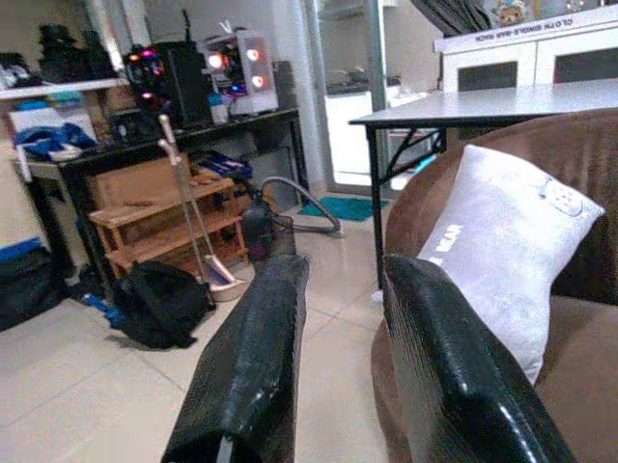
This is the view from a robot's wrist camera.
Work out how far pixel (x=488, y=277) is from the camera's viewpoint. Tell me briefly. 24.1 inches, roughly.
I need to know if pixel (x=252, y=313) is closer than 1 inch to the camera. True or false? false
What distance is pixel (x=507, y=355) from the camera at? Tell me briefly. Approximately 2.6 inches.
